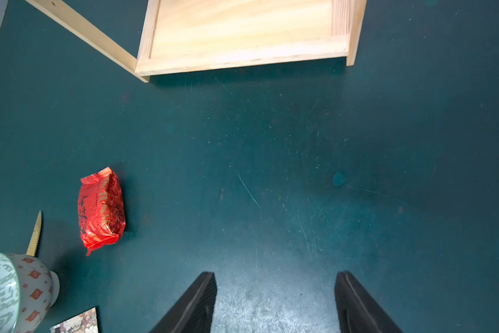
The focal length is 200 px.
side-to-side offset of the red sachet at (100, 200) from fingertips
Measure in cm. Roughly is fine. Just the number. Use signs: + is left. 22
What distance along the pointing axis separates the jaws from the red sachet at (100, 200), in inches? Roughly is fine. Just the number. 6
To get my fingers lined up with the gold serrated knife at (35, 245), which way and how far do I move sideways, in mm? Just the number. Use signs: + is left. 363
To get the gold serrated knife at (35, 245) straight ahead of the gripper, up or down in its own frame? down
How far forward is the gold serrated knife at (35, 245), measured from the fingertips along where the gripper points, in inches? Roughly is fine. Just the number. 6
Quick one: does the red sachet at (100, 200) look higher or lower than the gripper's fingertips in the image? higher
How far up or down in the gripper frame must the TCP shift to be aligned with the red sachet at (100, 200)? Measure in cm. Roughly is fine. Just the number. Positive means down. 6
